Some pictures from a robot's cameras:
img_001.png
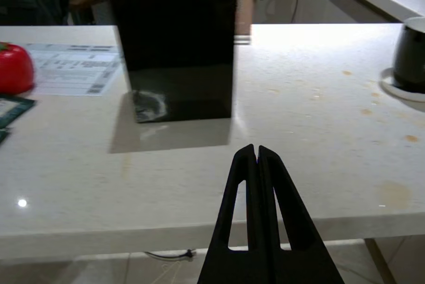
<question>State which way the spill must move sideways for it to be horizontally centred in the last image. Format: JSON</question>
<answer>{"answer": "left"}</answer>
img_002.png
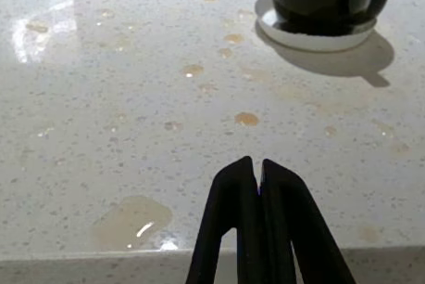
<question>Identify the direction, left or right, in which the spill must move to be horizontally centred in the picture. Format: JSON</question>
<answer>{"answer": "right"}</answer>
